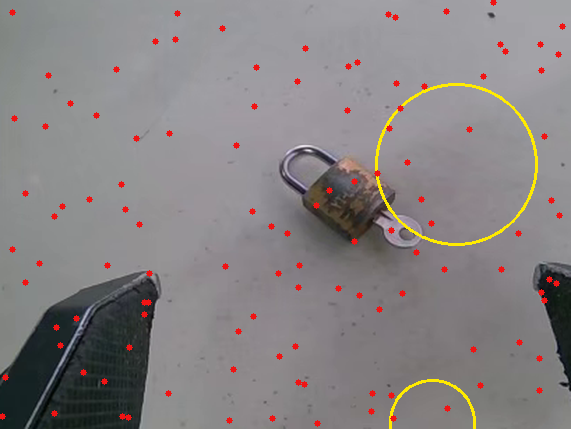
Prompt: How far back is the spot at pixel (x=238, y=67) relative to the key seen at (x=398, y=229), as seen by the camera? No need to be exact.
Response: 5 cm

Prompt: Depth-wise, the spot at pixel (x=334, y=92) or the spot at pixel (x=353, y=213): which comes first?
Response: the spot at pixel (x=353, y=213)

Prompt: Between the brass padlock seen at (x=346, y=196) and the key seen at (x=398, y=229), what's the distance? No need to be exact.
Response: 2 cm

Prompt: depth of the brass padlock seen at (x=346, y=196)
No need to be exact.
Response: 19 cm

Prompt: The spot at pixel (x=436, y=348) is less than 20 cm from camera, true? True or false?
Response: true

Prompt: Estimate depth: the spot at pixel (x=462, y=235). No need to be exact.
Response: 19 cm

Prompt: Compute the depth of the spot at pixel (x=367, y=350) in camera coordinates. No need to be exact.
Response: 17 cm

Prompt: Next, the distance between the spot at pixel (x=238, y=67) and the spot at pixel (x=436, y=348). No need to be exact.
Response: 15 cm

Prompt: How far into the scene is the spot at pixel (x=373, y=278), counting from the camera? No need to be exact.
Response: 18 cm

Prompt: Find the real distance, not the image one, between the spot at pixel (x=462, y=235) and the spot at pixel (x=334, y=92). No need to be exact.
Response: 8 cm

